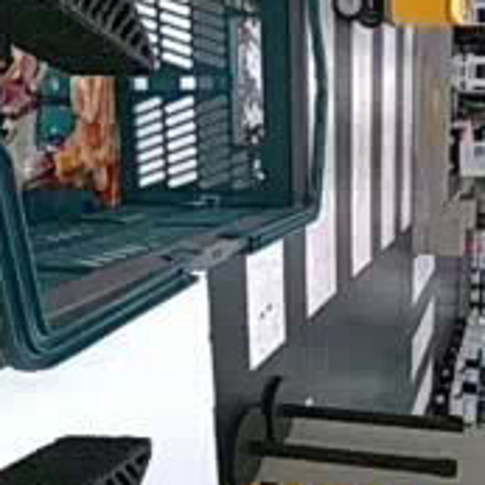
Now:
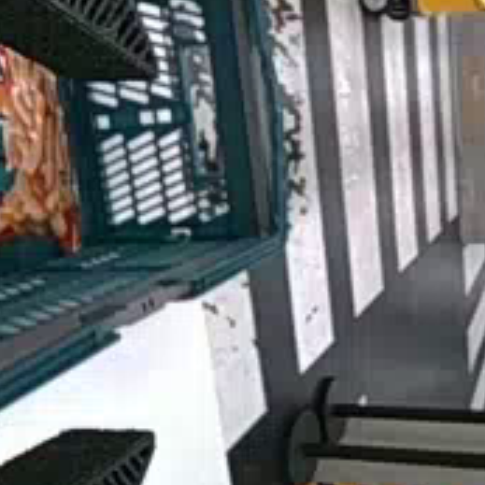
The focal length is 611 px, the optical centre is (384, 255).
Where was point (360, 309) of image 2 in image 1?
[312, 310]
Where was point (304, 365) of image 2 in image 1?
[255, 363]
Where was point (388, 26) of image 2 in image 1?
[358, 32]
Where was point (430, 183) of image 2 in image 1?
[387, 191]
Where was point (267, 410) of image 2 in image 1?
[216, 405]
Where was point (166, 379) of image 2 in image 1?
[170, 348]
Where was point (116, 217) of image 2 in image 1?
[145, 179]
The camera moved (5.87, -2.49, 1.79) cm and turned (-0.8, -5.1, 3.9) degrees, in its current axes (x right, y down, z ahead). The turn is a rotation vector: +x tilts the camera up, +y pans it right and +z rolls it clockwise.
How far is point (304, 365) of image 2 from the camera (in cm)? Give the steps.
In image 1: (255, 363)
Lens distortion: small
Without the rotation = (255, 363) rotated by (0.8, 5.1, -3.9) degrees = (318, 359)
Parallax in x = 318 - 304 = 14 px
Pixels from centre = 318 - 384 = -66 px
Depth = (focal length · move right - pixels from centre · move ahead) / parallax = (611 · 5.87 - (-66) · 1.79) / 14 = (3586.57 - (-118.14)) / 14 = 3704.71 / 14 = 264.6 cm
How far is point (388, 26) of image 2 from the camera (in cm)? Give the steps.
In image 1: (358, 32)
Lens distortion: small
Without the rotation = (358, 32) rotated by (0.8, 5.1, -3.9) degrees = (397, 23)
Parallax in x = 397 - 388 = 9 px, too small to triangulate
Depth ≈ 393.4 cm
